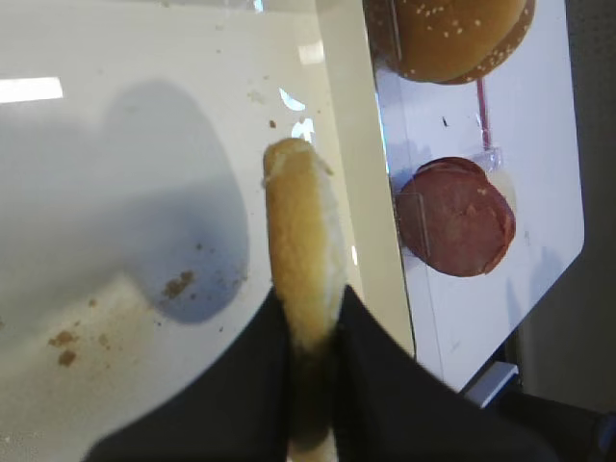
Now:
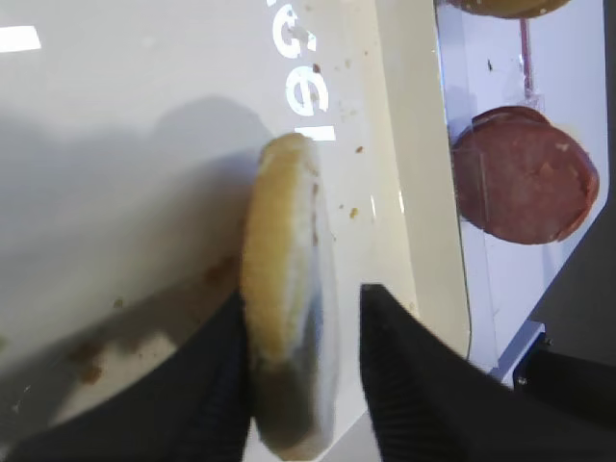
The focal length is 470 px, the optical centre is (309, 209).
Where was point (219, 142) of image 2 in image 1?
[184, 180]
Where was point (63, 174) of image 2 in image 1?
[55, 200]
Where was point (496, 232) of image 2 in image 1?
[436, 266]
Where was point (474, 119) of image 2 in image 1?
[419, 168]
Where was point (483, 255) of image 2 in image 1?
[426, 286]
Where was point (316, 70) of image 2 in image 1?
[272, 126]
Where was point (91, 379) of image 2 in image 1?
[67, 361]
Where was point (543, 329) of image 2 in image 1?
[516, 370]
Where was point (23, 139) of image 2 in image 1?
[28, 173]
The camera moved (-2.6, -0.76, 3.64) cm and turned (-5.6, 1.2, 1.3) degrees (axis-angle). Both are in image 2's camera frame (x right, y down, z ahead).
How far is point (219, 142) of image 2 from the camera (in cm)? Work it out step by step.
Same point in image 1: (184, 180)
Lens distortion: small
With the camera's turn undone = (184, 180) rotated by (5.6, -1.2, -1.3) degrees = (171, 136)
Parallax in x = 171 - 219 = -48 px
Pixels from centre = 171 - 309 = -138 px
Depth = (focal length * move right - pixels from centre * move ahead) / parallax = (470 * (-2.6) - (-138) * 3.64) / (-48) = (-1222 - (-502.32)) / (-48) = -719.68 / (-48) = 15.0 cm
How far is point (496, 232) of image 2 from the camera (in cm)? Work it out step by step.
Same point in image 1: (436, 266)
Lens distortion: small
With the camera's turn undone = (436, 266) rotated by (5.6, -1.2, -1.3) degrees = (425, 217)
Parallax in x = 425 - 496 = -71 px
Pixels from centre = 425 - 309 = 116 px
Depth = (focal length * move right - pixels from centre * move ahead) / parallax = (470 * (-2.6) - 116 * 3.64) / (-71) = (-1222 - 422.24) / (-71) = -1644.24 / (-71) = 23.2 cm
